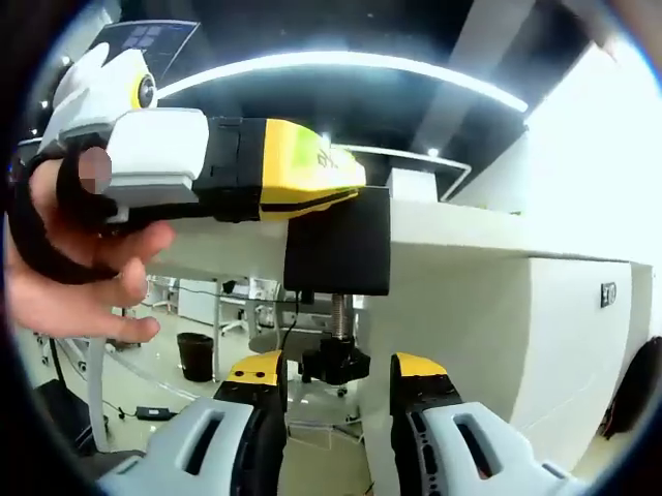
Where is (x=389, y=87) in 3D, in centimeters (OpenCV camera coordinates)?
(57.1, -195.1, 204.6)

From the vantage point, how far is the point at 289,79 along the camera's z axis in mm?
1939

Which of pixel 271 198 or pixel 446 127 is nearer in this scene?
pixel 271 198

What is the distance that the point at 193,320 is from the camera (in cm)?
225.1

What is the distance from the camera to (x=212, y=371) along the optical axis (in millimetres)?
1068

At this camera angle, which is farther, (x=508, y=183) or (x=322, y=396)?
(x=508, y=183)

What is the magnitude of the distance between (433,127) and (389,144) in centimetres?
77.4

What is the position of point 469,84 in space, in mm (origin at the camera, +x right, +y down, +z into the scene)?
(1266, -1646, 1415)

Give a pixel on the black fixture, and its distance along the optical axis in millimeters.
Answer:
(338,248), 99 millimeters

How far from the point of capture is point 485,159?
268.2 centimetres

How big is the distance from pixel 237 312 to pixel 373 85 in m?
3.230

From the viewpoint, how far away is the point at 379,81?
1970 millimetres

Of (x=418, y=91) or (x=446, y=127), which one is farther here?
(x=446, y=127)

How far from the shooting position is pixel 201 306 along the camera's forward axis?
224.8cm

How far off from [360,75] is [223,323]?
332.8 cm

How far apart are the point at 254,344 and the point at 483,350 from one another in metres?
0.933

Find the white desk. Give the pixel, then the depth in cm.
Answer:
(465, 242), 10.8 cm

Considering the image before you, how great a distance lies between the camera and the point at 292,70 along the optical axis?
182.2 centimetres

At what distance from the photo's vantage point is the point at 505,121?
6.738ft
